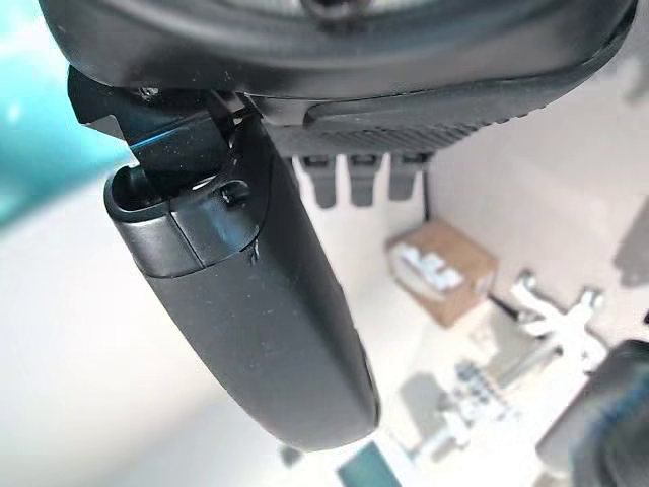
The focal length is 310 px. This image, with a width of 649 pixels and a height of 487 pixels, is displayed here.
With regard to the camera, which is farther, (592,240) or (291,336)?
(592,240)

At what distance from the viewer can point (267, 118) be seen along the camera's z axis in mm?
59

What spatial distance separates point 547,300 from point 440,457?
71.0cm

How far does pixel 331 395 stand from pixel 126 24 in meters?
0.10

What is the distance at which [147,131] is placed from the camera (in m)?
0.05

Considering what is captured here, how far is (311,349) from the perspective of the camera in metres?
0.09

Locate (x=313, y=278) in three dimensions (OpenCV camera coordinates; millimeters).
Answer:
(-3, 7, 77)

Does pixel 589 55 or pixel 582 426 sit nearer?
pixel 589 55

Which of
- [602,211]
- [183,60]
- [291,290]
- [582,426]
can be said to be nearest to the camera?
[183,60]

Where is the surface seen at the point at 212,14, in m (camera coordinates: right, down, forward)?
(-0.018, -0.038, 0.050)

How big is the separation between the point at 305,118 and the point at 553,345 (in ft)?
4.86

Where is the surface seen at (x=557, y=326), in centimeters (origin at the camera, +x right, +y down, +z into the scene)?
(88.5, 28.1, 117.2)

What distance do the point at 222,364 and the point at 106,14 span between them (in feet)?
0.26

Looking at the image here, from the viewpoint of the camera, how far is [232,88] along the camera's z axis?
4.6 centimetres

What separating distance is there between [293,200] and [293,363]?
0.154ft

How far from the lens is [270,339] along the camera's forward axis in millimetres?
80

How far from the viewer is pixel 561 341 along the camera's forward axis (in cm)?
118.8

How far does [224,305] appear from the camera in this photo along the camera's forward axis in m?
0.07

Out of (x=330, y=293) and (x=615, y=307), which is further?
(x=615, y=307)

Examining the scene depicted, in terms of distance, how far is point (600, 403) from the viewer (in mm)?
369

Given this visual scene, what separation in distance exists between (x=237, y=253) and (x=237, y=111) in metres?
0.03

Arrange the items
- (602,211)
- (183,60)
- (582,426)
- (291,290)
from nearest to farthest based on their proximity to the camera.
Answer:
(183,60), (291,290), (582,426), (602,211)

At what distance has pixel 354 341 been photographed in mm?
102
